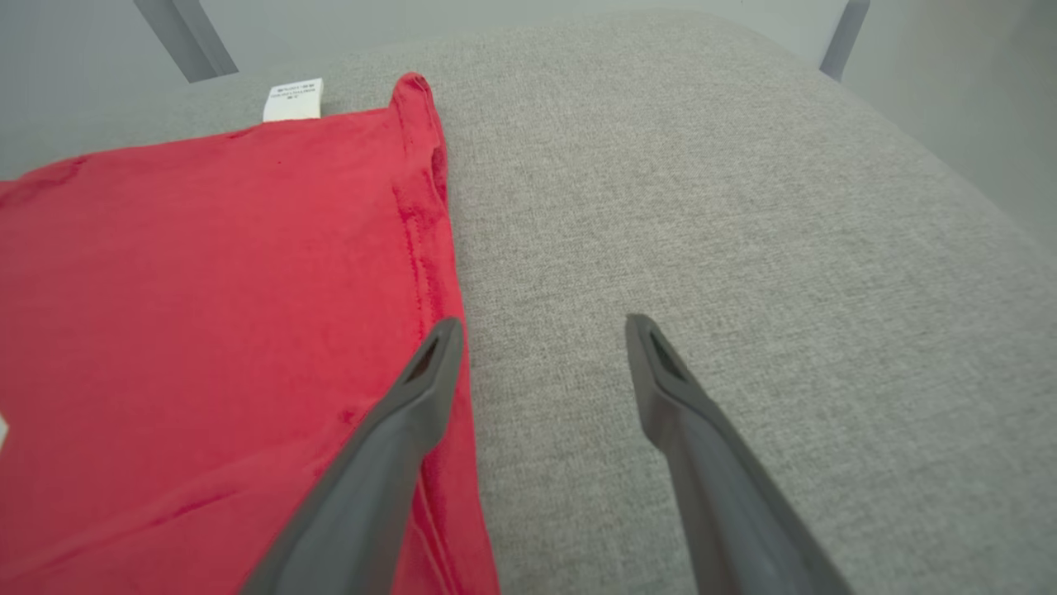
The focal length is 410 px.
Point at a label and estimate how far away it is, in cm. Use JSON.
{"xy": [294, 100], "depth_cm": 20.0}
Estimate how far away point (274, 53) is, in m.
0.53
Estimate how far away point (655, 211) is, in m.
0.16
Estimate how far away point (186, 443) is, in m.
0.11
